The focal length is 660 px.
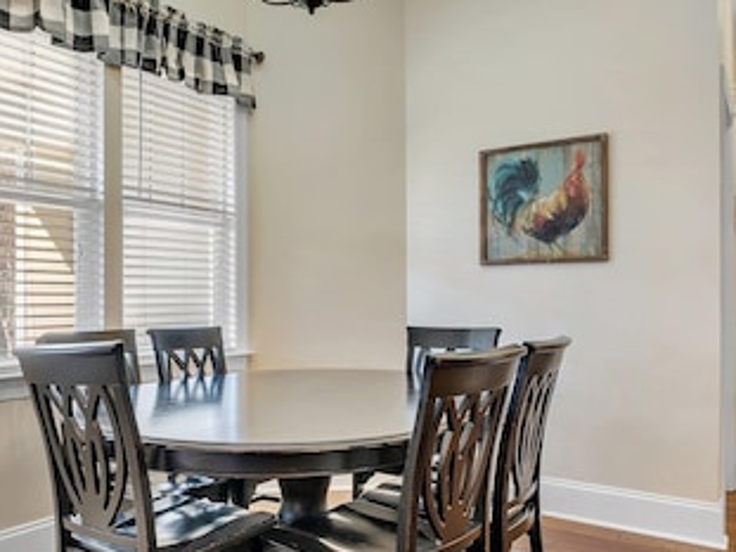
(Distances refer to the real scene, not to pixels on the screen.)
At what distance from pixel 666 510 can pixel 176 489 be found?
242 centimetres

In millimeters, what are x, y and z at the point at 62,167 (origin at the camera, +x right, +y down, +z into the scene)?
(-1364, -484, 2768)

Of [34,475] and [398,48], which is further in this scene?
[398,48]

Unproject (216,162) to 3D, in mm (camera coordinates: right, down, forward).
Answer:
(-878, -638, 3664)

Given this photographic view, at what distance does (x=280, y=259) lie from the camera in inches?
154

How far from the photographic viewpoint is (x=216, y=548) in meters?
1.64

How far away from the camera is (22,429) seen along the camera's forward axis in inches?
100

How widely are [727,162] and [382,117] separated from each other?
5.94 feet

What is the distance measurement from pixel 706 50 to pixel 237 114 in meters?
2.33

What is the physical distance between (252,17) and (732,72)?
3.04 meters

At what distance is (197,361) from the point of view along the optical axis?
2.94 meters

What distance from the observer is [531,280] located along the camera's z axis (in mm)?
3767

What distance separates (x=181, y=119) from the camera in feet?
11.3

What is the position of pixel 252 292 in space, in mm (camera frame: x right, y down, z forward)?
(-709, 101, 3835)

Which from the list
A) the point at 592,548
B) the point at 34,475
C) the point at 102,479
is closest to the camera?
the point at 102,479

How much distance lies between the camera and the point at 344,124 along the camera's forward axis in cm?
405

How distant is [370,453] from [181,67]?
7.89 feet

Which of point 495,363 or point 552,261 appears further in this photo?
point 552,261

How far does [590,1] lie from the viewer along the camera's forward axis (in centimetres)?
368

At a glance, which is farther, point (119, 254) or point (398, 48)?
point (398, 48)

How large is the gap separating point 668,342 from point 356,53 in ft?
7.65

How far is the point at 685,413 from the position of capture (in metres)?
3.41

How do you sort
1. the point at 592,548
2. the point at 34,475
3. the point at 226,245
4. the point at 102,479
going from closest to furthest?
the point at 102,479 → the point at 34,475 → the point at 592,548 → the point at 226,245
